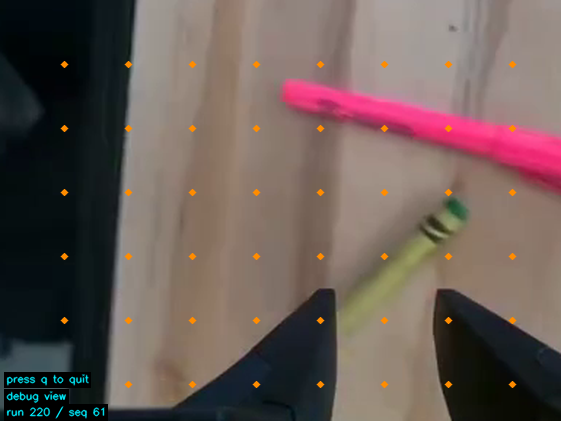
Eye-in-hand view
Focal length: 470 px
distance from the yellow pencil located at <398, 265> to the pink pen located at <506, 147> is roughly 5 cm
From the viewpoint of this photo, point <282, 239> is 18 cm away.
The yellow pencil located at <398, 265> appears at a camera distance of 16 cm.
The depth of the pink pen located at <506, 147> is 14 cm.
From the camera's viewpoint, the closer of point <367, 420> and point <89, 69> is point <367, 420>.
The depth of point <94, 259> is 22 cm.
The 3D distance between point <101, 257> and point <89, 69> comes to 8 cm.
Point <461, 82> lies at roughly 15 cm from the camera.
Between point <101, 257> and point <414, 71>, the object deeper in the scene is point <101, 257>.
